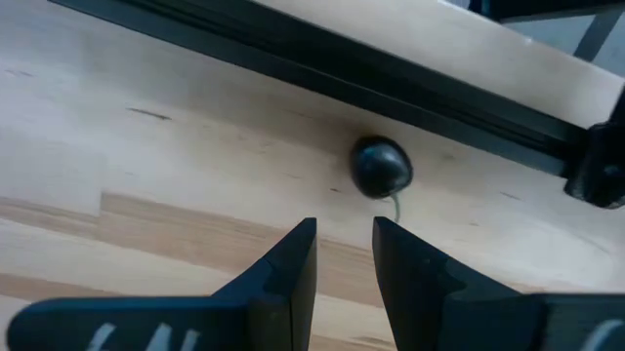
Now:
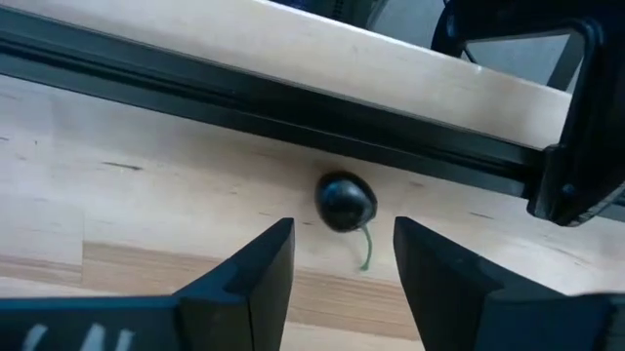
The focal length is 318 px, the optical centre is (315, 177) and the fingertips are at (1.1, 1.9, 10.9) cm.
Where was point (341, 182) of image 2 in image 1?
[379, 147]
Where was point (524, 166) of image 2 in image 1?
[567, 143]
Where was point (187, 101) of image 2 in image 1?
[233, 44]
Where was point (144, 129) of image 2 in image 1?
[176, 75]
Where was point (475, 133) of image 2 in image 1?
[518, 104]
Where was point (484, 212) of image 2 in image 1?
[515, 189]
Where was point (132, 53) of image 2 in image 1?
out of view
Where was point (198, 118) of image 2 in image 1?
[241, 64]
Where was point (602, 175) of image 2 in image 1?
out of view
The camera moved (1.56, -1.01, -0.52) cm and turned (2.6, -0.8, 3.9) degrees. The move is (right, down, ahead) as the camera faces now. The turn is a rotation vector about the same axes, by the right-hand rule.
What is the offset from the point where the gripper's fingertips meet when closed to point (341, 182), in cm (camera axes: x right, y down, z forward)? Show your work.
Same point in image 1: (379, 147)
Lens distortion: small
Corrected for the turn = (379, 147) rotated by (-2.6, 0.8, -3.9) degrees = (382, 157)
Disparity in x = 382 - 341 = 41 px
Pixels from centre = 382 - 315 = 67 px
Depth = (focal length * move right - pixels from centre * move ahead) / disparity = (318 * 1.56 - 67 * (-0.52)) / 41 = (496.08 - (-34.84)) / 41 = 530.92 / 41 = 12.9 cm
Right of the camera = (x - centre x) * depth / focal length = (341 - 315) * 12.9 / 318 = 1.1 cm
Down from the camera = (y - centre y) * depth / focal length = (182 - 177) * 12.9 / 318 = 0.2 cm
Offset = (right, down, depth) - fingertips = (1.1, 0.2, 12.9) - (1.1, 1.9, 10.9) = (0.0, -1.7, 2.0) cm
Between the fingers? no
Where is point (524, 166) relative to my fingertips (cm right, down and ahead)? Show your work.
Same point in image 1: (567, 143)
Lens distortion: small
Corrected for the turn = (567, 143) rotated by (-2.6, 0.8, -3.9) degrees = (571, 140)
Disparity in x = 571 - 524 = 47 px
Pixels from centre = 571 - 315 = 256 px
Depth = (focal length * move right - pixels from centre * move ahead) / disparity = (318 * 1.56 - 256 * (-0.52)) / 47 = (496.08 - (-133.12)) / 47 = 629.2 / 47 = 13.4 cm
Right of the camera ≈ 9.0 cm
Down from the camera ≈ -0.5 cm
Offset = (right, down, depth) - fingertips = (9.0, -0.5, 13.4) - (1.1, 1.9, 10.9) = (7.9, -2.4, 2.5) cm
Between the fingers? no
